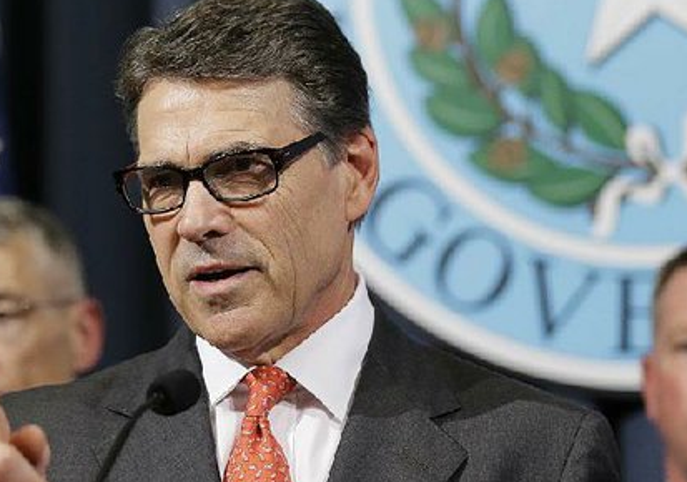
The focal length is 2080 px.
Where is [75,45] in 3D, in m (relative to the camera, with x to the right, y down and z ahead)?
(-0.56, -0.41, 4.38)

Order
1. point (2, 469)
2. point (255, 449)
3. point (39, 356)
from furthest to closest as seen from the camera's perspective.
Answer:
point (39, 356) > point (255, 449) > point (2, 469)

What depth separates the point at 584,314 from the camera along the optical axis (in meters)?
4.13

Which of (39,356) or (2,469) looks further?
(39,356)

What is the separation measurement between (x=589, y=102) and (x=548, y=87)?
92 millimetres

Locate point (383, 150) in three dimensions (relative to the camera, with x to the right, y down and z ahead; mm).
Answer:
(81, -185, 4254)

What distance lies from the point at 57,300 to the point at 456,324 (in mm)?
790

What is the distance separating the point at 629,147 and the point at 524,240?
281 millimetres

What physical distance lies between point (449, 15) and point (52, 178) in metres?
0.90

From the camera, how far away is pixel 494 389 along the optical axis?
247cm

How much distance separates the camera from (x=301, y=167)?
241cm

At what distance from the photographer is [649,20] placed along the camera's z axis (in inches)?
167

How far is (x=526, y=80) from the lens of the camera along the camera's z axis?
428 centimetres

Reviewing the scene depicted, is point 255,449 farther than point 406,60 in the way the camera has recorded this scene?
No

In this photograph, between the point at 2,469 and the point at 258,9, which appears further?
the point at 258,9

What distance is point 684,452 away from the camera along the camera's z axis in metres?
3.78

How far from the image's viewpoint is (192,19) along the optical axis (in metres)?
2.42

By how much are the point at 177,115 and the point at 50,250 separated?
174cm

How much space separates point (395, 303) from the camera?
4.16 meters

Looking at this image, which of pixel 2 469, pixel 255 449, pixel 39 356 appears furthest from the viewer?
pixel 39 356

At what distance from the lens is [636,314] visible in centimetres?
411

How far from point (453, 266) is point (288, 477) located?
1846mm

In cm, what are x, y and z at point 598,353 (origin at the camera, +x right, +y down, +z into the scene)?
(50, 22, 410)
